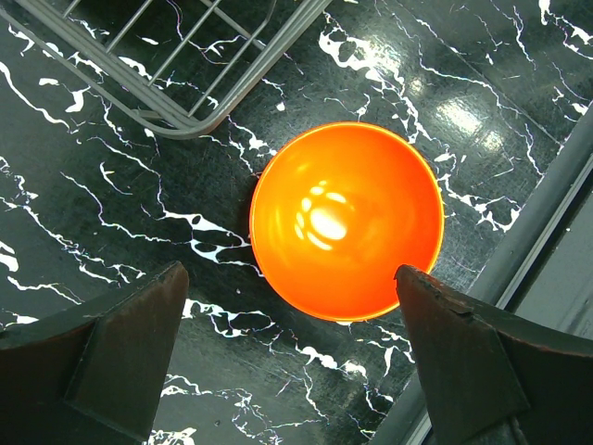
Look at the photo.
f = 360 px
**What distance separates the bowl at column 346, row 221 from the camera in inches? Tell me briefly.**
It's roughly 9.3 in from the lens.

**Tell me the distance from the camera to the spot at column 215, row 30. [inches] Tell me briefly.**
Approximately 9.5 in.

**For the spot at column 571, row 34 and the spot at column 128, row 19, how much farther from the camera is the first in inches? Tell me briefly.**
Looks like 1.8 in.

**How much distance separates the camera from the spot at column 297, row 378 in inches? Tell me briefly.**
I'd estimate 10.3 in.

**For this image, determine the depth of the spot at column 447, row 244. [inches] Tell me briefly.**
Close to 10.7 in.

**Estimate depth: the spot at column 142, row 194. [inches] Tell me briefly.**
The spot at column 142, row 194 sits about 9.4 in away.

